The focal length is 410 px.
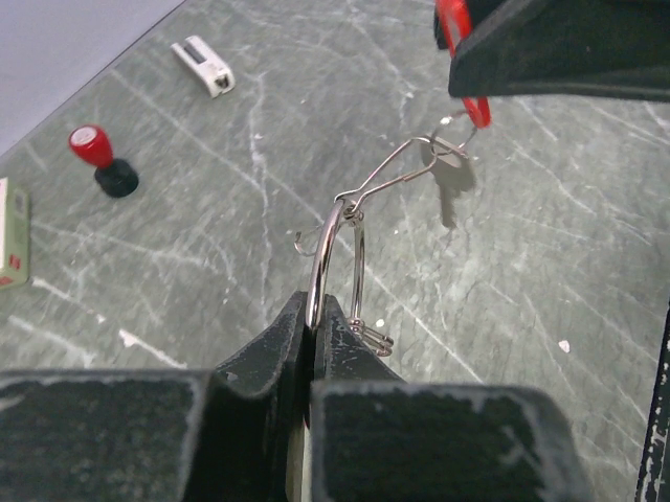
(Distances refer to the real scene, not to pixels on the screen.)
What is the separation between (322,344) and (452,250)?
0.328 metres

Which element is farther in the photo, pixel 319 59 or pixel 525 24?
pixel 319 59

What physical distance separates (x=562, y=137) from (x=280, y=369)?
1.637ft

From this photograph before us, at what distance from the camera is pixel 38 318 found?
15.10 inches

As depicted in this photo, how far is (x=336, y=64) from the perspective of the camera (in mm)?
542

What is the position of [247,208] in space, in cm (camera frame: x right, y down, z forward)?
(-9.2, -4.8, 43.5)

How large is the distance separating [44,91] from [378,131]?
430 millimetres

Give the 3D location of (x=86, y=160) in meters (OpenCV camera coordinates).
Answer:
(-0.245, -0.092, 0.402)

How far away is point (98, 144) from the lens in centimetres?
39.5

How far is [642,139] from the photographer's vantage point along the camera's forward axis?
1.511 ft

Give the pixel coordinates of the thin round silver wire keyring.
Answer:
(322, 256)

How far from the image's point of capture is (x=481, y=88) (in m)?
0.107

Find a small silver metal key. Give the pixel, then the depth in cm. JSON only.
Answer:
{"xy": [450, 186], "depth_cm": 43.8}

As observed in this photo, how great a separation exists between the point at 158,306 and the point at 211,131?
22.6 cm

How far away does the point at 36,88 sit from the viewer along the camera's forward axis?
0.511 meters

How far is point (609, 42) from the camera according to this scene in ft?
0.316

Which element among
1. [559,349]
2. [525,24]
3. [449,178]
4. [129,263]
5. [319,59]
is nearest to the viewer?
[525,24]

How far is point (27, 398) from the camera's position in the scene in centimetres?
3.3

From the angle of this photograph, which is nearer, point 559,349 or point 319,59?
point 559,349
